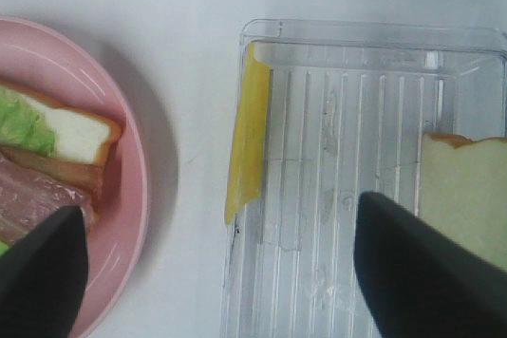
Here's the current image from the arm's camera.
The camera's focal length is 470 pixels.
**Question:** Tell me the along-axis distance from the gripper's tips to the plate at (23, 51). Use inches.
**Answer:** 7.7 inches forward.

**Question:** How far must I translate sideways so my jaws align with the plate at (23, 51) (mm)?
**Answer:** 115 millimetres to the left, more or less.

